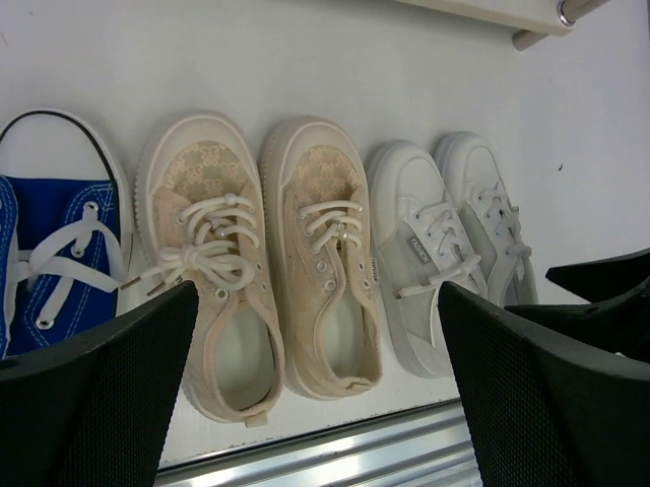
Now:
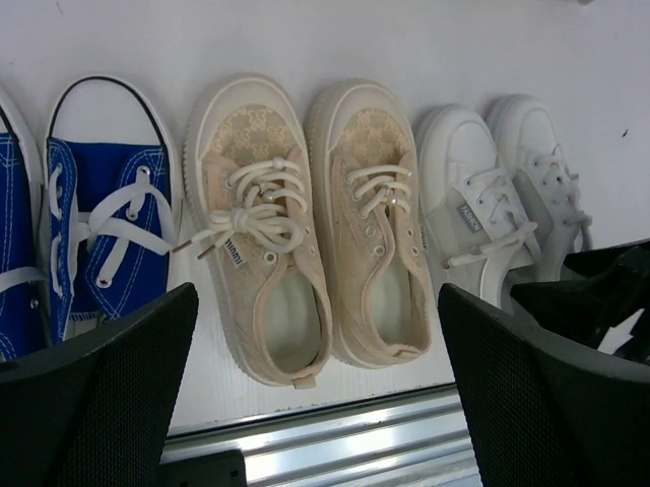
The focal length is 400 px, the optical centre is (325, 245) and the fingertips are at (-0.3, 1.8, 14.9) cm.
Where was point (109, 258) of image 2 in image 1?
[51, 297]
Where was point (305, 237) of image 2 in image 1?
[256, 274]
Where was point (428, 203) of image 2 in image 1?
[379, 235]
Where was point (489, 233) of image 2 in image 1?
[437, 265]
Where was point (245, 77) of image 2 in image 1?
[198, 114]
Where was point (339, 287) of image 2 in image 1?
[292, 320]
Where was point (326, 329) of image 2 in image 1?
[278, 364]
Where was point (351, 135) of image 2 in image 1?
[304, 171]
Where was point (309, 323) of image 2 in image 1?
[260, 359]
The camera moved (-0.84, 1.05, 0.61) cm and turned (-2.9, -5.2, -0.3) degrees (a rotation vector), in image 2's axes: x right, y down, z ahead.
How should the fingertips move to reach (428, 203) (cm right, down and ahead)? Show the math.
Match in image 1: (379, 235)
Lens distortion: small
Without the rotation = (379, 235) rotated by (2.9, 5.2, 0.3) degrees = (417, 215)
Disparity in y = 215 - 203 = 12 px
Pixels from centre = 215 - 245 = -30 px
Depth = (focal length × move down - pixels from centre × move ahead) / disparity = (400 × 1.05 - (-30) × 0.61) / 12 = (420 - (-18.3)) / 12 = 438.3 / 12 = 36.5 cm
Right of the camera = (x - centre x) × depth / focal length = (428 - 325) × 36.5 / 400 = 9.4 cm
Down from the camera = (y - centre y) × depth / focal length = (203 - 245) × 36.5 / 400 = -3.8 cm
Offset = (right, down, depth) - fingertips = (9.4, -3.8, 36.5) - (-0.3, 1.8, 14.9) = (9.7, -5.6, 21.6) cm
Between the fingers? no
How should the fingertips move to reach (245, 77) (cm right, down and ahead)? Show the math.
Match in image 1: (198, 114)
Lens distortion: small
Without the rotation = (198, 114) rotated by (2.9, 5.2, 0.3) degrees = (236, 94)
Disparity in y = 94 - 77 = 17 px
Pixels from centre = 94 - 245 = -151 px
Depth = (focal length × move down - pixels from centre × move ahead) / disparity = (400 × 1.05 - (-151) × 0.61) / 17 = (420 - (-92.11)) / 17 = 512.11 / 17 = 30.1 cm
Right of the camera ≈ -6.1 cm
Down from the camera ≈ -12.8 cm
Offset = (right, down, depth) - fingertips = (-6.1, -12.8, 30.1) - (-0.3, 1.8, 14.9) = (-5.8, -14.6, 15.2) cm
Between the fingers? no
